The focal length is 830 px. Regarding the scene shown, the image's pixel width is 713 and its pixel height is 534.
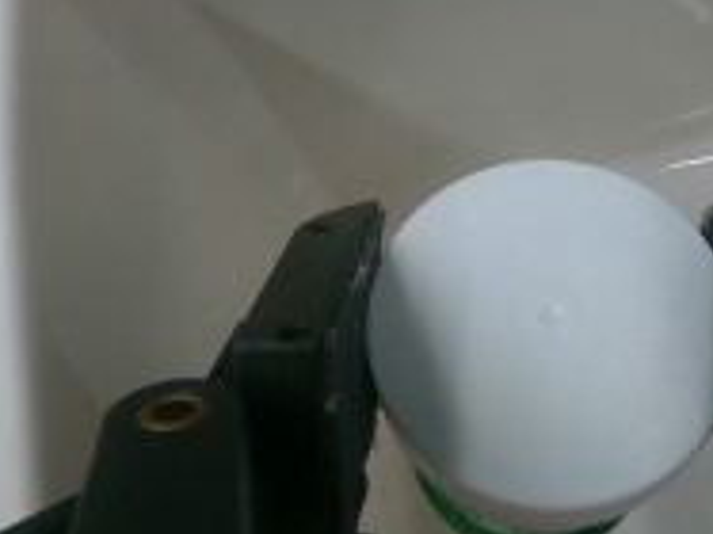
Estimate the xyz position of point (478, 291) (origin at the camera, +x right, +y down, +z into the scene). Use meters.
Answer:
(0.014, 0.003, 0.090)

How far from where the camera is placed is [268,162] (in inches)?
5.53

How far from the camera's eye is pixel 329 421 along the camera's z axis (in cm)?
7.5

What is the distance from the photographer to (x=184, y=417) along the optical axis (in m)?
0.07

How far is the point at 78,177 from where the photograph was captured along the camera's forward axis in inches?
3.65

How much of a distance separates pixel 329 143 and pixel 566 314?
0.08m

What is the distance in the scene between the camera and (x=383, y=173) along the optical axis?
0.559 ft

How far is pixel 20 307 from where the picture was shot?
0.267 ft

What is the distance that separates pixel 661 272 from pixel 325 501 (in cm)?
4.3

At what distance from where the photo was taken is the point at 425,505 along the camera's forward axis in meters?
0.19

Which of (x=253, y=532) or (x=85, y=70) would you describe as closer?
(x=253, y=532)

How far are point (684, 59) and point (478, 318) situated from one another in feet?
0.34

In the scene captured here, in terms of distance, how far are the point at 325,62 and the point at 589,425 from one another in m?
0.08

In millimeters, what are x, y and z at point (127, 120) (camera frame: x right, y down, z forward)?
(-27, -18, 103)

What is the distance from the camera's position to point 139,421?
0.07m

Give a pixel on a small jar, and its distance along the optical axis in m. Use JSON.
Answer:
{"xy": [550, 333], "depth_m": 0.087}

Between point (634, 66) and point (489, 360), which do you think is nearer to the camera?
point (489, 360)
